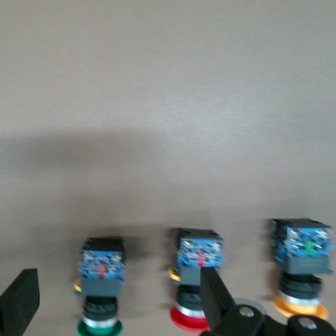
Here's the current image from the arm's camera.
Input: Are my fingertips within 0.06 meters of the red-capped button seen at (x=193, y=285)?
Output: Nope.
Input: In this picture, how far from the camera is the yellow-capped button seen at (x=301, y=271)?
Output: 0.216 meters.
Input: How far left/right must the TCP travel to sit in line with the yellow-capped button seen at (x=301, y=271)?
Output: Right: 0.141 meters.
